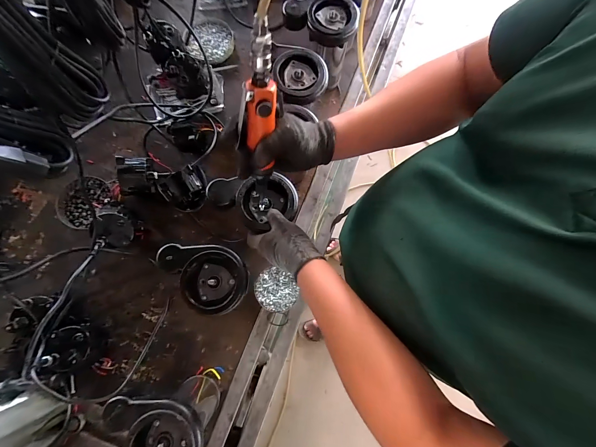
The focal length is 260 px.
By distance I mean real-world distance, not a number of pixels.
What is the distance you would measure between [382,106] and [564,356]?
343 mm

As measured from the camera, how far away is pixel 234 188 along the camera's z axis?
19.73 inches

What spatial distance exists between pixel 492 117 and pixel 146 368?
0.766 metres

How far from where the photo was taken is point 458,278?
9.26 inches

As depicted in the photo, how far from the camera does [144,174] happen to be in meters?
0.624

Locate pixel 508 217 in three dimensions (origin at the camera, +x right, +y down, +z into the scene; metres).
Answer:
(0.169, -0.005, 0.211)

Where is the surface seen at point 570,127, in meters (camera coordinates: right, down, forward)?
(0.188, -0.066, 0.182)

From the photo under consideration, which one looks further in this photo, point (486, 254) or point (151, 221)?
point (151, 221)

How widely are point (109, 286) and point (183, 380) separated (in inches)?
11.33

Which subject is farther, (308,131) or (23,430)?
(23,430)

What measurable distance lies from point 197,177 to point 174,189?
59 mm

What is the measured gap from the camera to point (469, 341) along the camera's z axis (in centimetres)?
21.6

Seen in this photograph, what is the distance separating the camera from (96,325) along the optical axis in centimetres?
61.5

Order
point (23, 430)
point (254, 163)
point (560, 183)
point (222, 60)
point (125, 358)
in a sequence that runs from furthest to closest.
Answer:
1. point (222, 60)
2. point (125, 358)
3. point (23, 430)
4. point (254, 163)
5. point (560, 183)

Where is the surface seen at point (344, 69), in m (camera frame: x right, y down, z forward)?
(0.149, -0.491, 0.842)

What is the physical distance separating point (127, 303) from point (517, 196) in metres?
0.755

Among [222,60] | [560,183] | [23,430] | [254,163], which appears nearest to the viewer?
[560,183]

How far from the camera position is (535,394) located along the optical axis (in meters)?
0.170

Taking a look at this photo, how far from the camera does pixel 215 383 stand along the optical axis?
0.599m

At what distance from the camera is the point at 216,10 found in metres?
0.805

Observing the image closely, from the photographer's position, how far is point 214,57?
759mm

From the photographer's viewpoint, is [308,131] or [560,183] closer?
[560,183]

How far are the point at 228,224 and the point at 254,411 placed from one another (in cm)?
43.6
